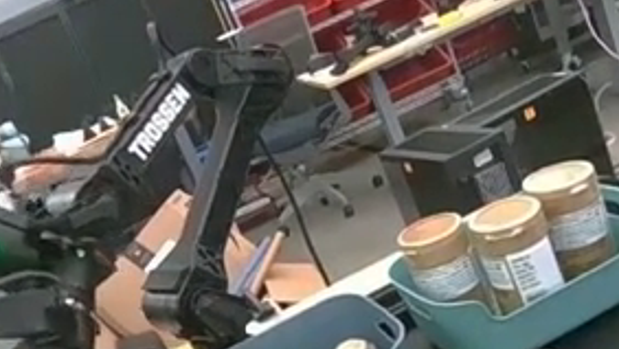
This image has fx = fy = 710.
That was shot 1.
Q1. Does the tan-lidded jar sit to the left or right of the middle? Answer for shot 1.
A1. Right

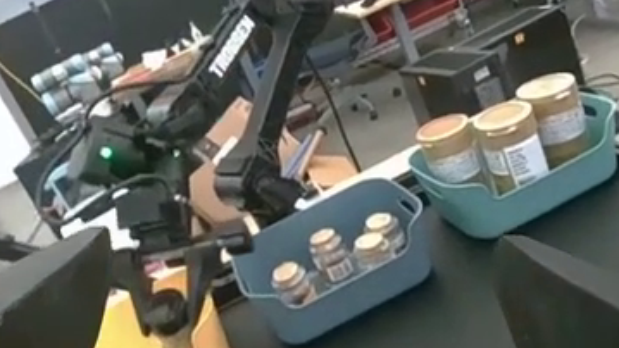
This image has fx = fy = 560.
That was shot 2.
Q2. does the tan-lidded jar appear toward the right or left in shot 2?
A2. Right

